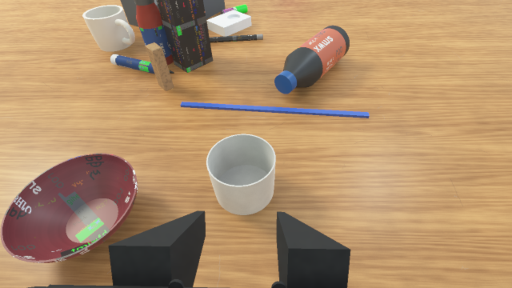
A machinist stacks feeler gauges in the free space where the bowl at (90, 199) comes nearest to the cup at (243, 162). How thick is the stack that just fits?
67 mm
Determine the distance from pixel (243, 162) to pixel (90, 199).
168 mm
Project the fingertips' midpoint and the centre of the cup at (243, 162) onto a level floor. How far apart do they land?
95 mm
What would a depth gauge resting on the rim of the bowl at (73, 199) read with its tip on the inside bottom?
37 mm
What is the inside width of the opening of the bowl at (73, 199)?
110 mm
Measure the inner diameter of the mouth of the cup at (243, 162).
64 mm
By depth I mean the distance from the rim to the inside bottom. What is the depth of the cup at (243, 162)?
48 mm
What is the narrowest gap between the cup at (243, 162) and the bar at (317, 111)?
102 mm
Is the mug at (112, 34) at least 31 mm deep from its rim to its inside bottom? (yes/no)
Yes
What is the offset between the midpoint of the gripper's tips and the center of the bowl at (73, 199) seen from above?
171 mm
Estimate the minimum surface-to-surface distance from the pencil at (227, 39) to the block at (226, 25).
16 mm
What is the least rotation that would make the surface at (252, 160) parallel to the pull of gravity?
2 degrees
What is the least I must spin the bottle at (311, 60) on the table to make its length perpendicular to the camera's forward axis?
52 degrees
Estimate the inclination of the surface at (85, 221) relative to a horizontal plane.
0 degrees
